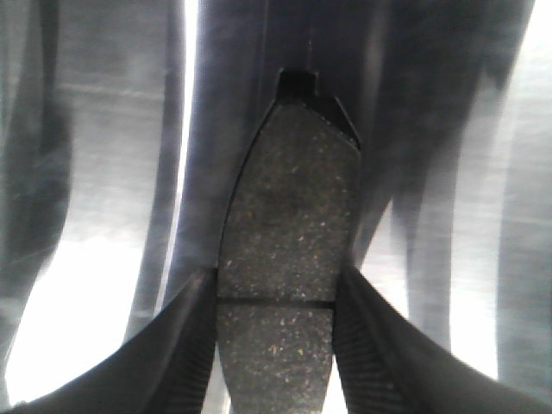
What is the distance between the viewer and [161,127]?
132 mm

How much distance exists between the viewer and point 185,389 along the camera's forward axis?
0.081 meters

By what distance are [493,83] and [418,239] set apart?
0.161 ft

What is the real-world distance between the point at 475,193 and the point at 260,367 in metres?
0.080

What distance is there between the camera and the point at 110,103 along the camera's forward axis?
13.2 centimetres

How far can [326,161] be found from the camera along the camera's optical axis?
10.2cm

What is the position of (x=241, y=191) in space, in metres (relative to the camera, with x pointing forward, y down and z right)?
(0.105, -0.001, -0.008)

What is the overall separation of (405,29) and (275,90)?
0.039 m

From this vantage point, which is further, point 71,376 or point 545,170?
point 71,376

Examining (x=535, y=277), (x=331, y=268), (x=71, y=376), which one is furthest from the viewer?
(x=71, y=376)

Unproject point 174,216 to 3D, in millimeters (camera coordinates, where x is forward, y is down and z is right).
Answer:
(139, 8, -33)

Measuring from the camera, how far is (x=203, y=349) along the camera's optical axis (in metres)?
0.099

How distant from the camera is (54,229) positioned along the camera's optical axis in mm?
145

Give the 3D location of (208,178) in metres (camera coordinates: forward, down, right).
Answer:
(0.135, -0.005, -0.021)

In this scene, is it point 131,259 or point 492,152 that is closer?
point 492,152

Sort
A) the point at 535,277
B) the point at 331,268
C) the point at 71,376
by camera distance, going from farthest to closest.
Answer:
the point at 71,376 > the point at 535,277 > the point at 331,268

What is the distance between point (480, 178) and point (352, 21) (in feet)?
0.191

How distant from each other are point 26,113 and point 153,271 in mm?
64

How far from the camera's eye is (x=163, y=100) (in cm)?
13.0

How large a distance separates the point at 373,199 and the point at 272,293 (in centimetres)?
4.2

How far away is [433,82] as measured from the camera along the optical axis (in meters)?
0.119

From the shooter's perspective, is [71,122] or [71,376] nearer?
[71,122]

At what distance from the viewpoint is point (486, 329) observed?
13.6 cm
